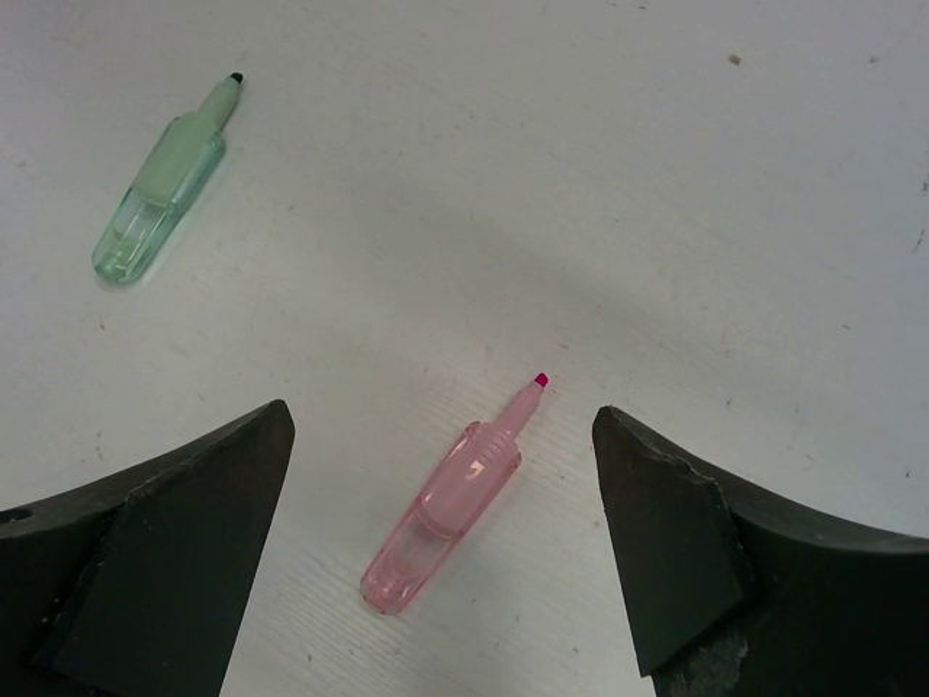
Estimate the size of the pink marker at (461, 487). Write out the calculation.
Physical size: about 11.6 cm
Endpoints: (373, 606), (546, 375)
Apparent size = sqrt((546 - 373)^2 + (606 - 375)^2) = 289 px
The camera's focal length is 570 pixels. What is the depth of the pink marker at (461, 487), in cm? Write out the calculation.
Distance from the camera = focal length * physical size / apparent size = 570 * 11.6 / 289 = 22.9 cm
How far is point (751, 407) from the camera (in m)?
0.250
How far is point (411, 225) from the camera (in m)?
0.267
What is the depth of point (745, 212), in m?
0.272
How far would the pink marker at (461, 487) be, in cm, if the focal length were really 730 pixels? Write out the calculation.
Distance from the camera = focal length * physical size / apparent size = 730 * 11.6 / 289 = 29.3 cm
